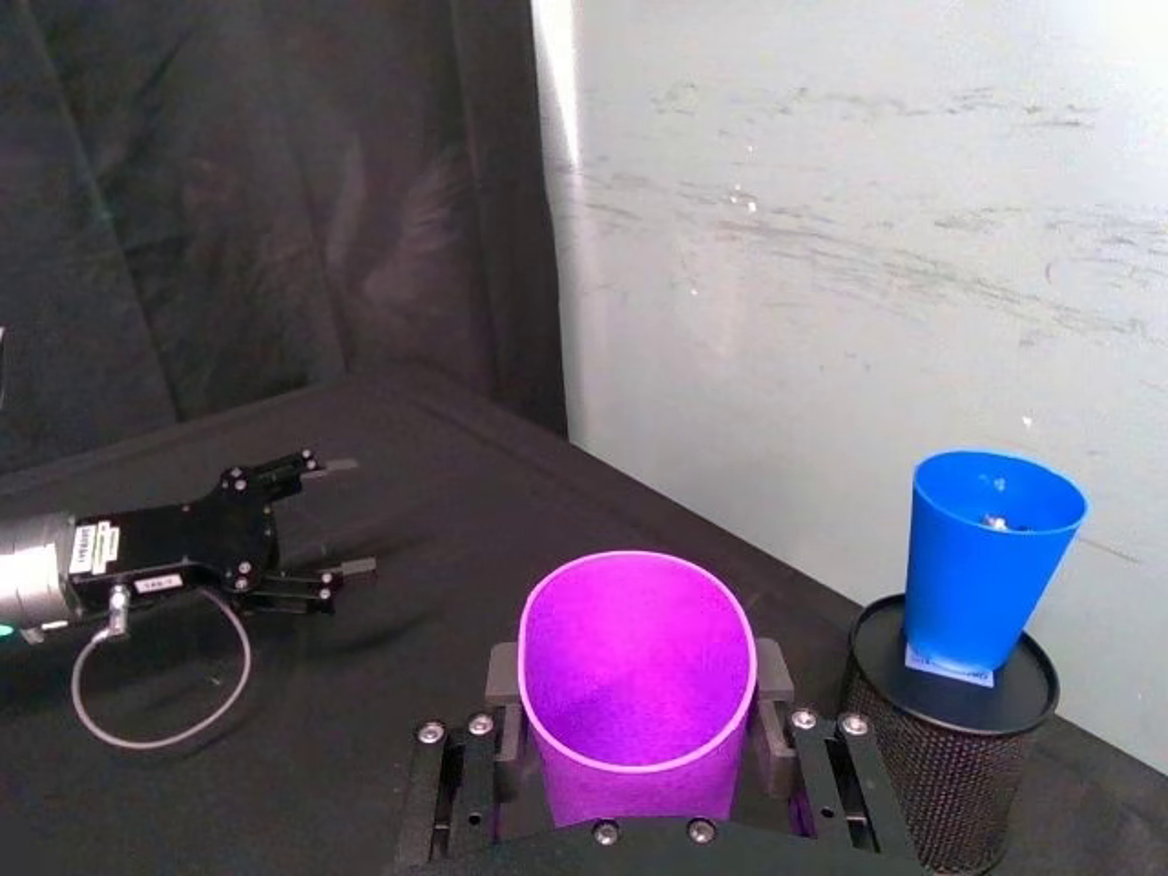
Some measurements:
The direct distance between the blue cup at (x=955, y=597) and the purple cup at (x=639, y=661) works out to 18.3 centimetres.
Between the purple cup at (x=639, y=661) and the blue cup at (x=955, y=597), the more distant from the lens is the blue cup.
